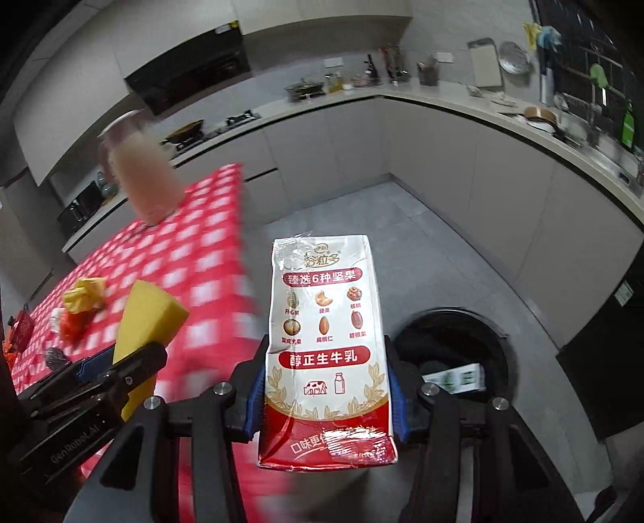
| pixel (367,233) depth from viewpoint (centimeters) | 158.7 |
| pixel (431,232) range from camera (centimeters) | 145.7 |
| range delta pixel (455,260) minus pixel (358,400) (centimeters) | 119.1 |
| dist pixel (431,232) to pixel (455,260) (centimeters) | 27.4 |
| farther item, pixel (484,249) vs pixel (519,307) | pixel (484,249) |
